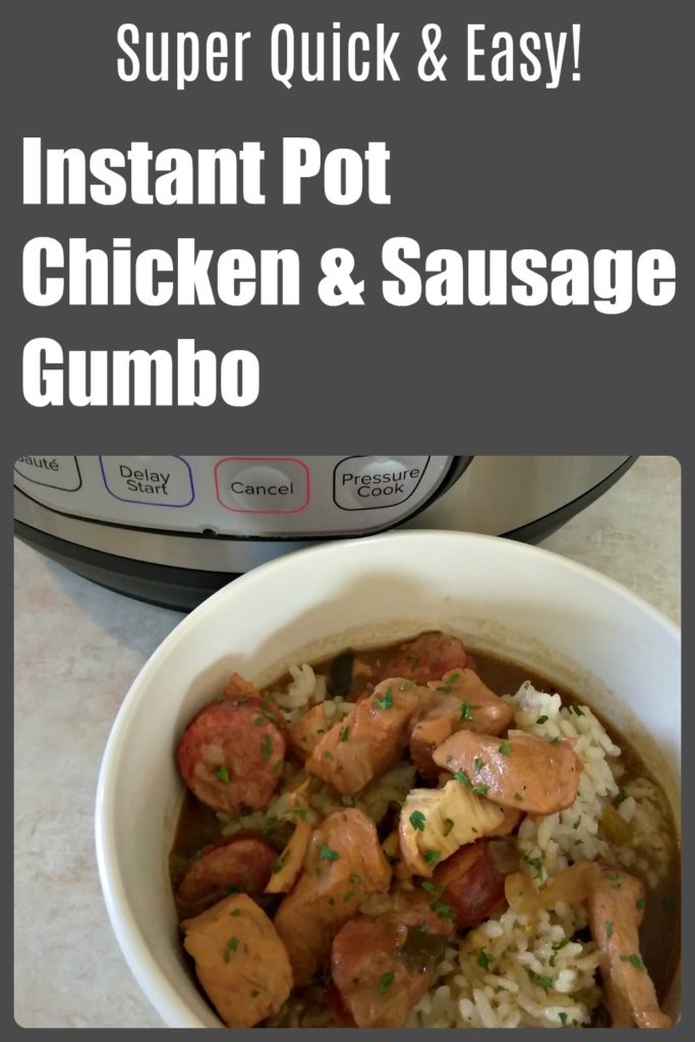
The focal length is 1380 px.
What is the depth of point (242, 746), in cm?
34.3
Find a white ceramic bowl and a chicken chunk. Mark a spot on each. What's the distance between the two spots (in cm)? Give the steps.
White ceramic bowl: pixel (338, 619), depth ≈ 37.0 cm
Chicken chunk: pixel (330, 888), depth ≈ 32.1 cm
Offset in the image plane ≈ 6.0 cm
Depth offset = 37.0 - 32.1 = 4.9 cm
Straight-line distance = sqrt(offset in the image plane^2 + depth offset^2) = sqrt(6.0^2 + 4.9^2) = 7.7 cm
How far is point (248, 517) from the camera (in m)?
0.347
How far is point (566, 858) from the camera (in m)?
0.344
